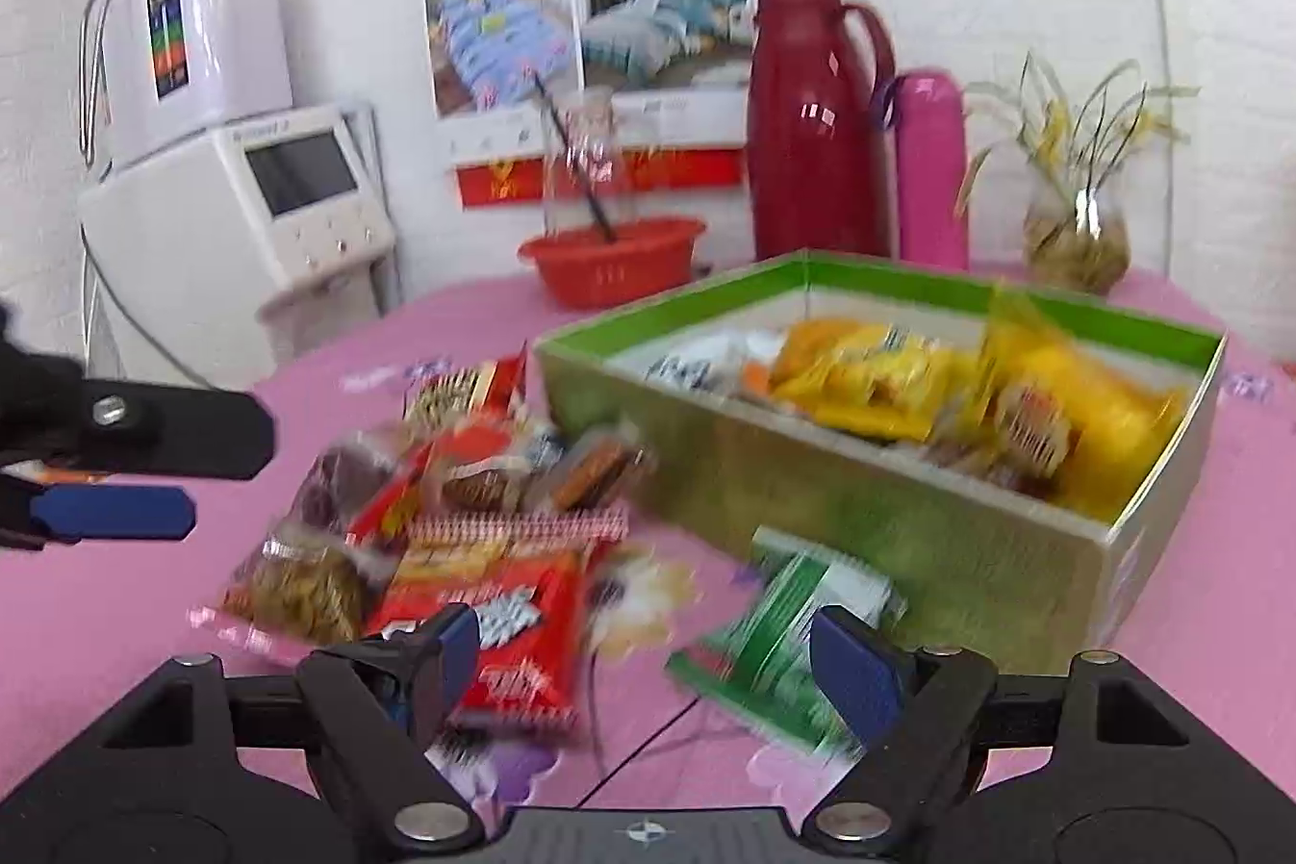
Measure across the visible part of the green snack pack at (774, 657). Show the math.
Real span ≈ 5.8 cm
Edges: (751, 722), (816, 544)
Span in pixels = √((816 - 751)² + (722 - 544)²) = 189 px
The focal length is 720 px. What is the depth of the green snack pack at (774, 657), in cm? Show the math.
Depth = focal length · real span / span in pixels = 720 · 5.8 / 189 = 22.1 cm
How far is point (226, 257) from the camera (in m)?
0.714
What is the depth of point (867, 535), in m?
0.214
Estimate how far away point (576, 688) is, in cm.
22.3
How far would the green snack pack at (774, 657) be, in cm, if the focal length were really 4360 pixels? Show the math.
Depth = focal length · real span / span in pixels = 4360 · 5.8 / 189 = 133.8 cm
